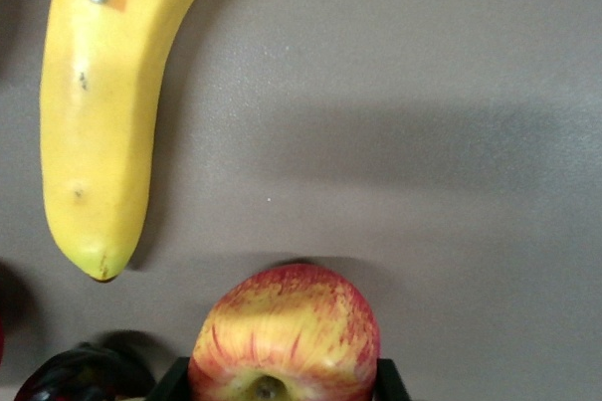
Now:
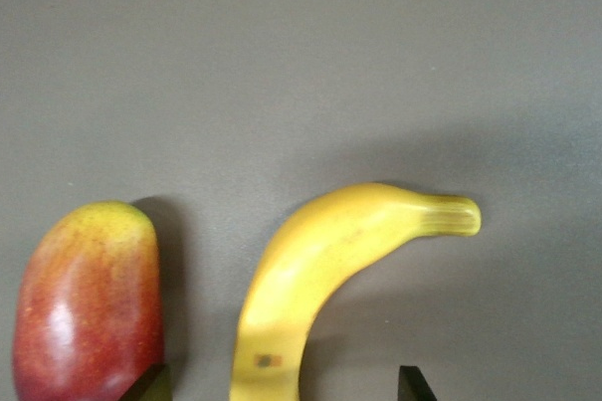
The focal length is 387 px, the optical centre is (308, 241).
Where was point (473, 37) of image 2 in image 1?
out of view
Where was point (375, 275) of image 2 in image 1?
out of view
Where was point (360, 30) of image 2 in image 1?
out of view
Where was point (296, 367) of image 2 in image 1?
[146, 30]
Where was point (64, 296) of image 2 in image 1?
out of view
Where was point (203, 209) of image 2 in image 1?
out of view
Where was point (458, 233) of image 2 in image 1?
out of view
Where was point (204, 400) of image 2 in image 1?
[32, 96]
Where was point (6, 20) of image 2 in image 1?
out of view
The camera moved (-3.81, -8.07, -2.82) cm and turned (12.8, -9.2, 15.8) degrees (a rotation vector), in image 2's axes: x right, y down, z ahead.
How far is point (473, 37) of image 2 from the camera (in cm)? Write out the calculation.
Match in image 1: out of view, so can't triangulate
Depth ≈ 17.5 cm
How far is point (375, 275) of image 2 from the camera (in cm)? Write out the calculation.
Match in image 1: out of view, so can't triangulate
Depth ≈ 19.3 cm
